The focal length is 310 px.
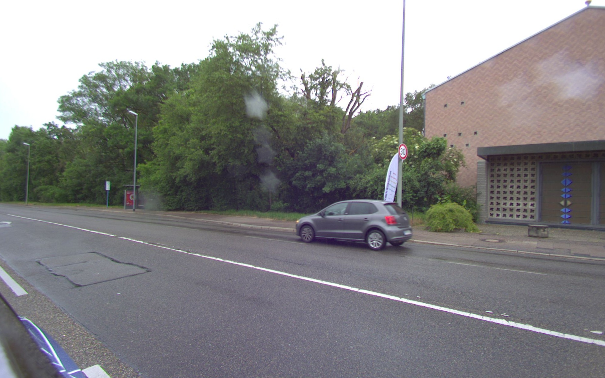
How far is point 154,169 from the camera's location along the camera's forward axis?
35713mm

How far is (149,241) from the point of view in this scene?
9.84 meters

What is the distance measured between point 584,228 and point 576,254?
781 centimetres

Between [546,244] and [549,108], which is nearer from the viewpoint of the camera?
[546,244]

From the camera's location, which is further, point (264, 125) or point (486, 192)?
point (264, 125)

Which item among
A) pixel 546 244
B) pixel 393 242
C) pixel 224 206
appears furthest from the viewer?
pixel 224 206

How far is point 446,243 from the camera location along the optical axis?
1066 centimetres

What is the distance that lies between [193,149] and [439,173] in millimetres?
19292

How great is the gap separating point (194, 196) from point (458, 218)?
23583mm

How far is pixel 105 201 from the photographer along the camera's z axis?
151ft

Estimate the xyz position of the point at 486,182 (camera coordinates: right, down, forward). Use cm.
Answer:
(1005, -27, 1673)

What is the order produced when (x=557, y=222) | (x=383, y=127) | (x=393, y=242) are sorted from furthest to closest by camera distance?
(x=383, y=127) → (x=557, y=222) → (x=393, y=242)

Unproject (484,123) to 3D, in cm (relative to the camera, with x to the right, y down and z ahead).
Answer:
(1236, -411, 2084)

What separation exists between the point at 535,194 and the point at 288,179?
13940 millimetres

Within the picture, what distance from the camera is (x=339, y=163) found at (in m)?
20.0

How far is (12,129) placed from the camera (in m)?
69.3

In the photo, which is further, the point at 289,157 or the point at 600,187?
the point at 289,157

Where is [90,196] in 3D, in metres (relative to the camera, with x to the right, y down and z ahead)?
(-31.96, 1.21, 48.44)

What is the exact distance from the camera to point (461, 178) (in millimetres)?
21597

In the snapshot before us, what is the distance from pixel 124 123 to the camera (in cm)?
4977

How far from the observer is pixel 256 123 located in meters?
20.0

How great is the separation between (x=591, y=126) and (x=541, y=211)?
6.12 m

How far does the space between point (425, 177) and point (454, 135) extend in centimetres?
677
